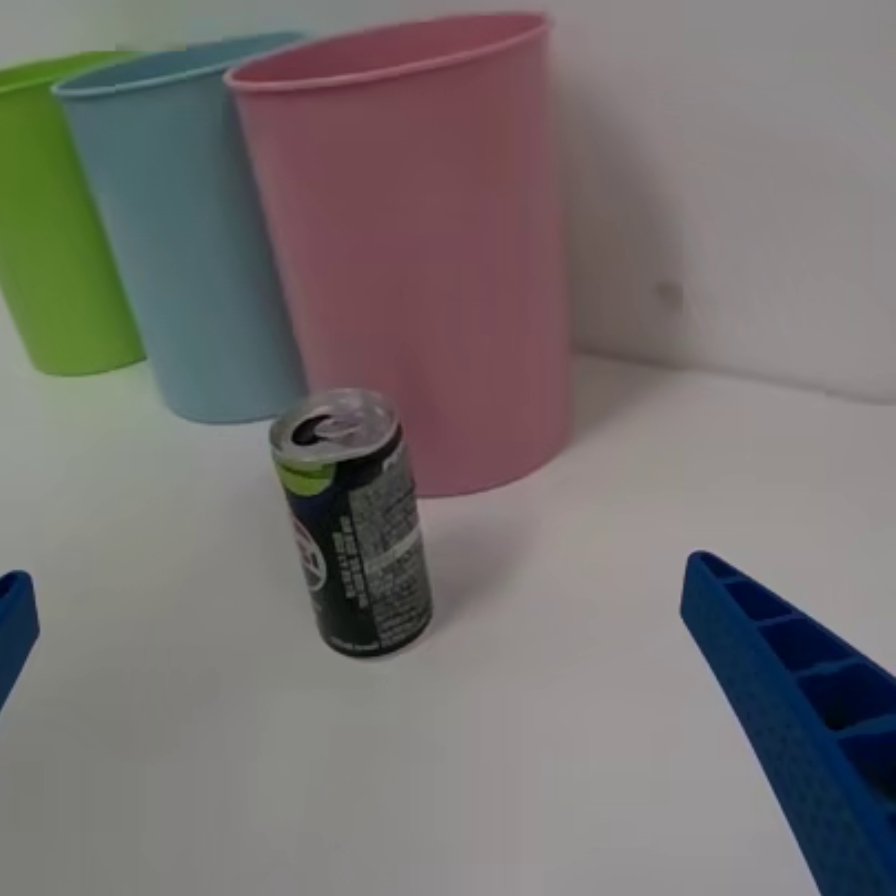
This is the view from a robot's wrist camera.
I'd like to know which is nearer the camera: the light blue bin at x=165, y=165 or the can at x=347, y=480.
The can is nearer.
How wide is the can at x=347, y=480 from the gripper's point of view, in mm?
Roughly 50 millimetres.
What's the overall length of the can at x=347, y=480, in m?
Looks like 0.112 metres.
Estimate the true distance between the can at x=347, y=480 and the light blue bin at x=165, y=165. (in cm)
Roughly 24.3 centimetres.
